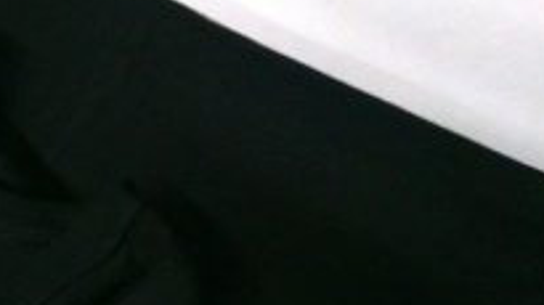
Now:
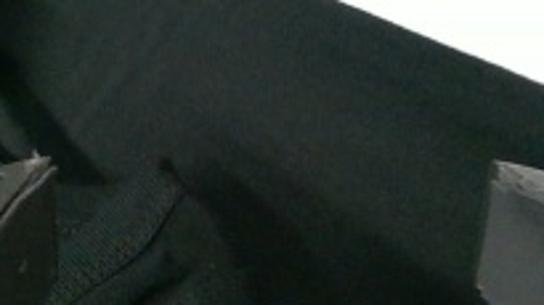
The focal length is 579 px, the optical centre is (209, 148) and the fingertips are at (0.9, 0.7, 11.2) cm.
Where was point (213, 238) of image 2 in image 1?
[167, 242]
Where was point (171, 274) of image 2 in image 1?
[133, 272]
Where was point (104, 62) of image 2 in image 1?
[77, 98]
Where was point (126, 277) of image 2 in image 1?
[98, 275]
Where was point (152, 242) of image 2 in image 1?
[118, 247]
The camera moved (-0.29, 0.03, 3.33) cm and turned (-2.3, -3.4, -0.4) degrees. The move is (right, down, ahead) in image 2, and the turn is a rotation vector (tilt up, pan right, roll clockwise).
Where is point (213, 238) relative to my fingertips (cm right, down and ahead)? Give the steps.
In image 1: (167, 242)
Lens distortion: small, but there's too little parallax to triangulate reliably
Depth ≈ 15.6 cm
Right of the camera = (x − centre x) × depth ÷ focal length = (213 − 209) × 15.6 ÷ 579 = 0.1 cm
Down from the camera = (y − centre y) × depth ÷ focal length = (238 − 148) × 15.6 ÷ 579 = 2.4 cm
From the fingertips = (right, down, depth) − fingertips = (0.1, 2.4, 15.6) − (0.9, 0.7, 11.2) = (-0.8, 1.7, 4.4) cm
Would closing now pinch that exact spot? no
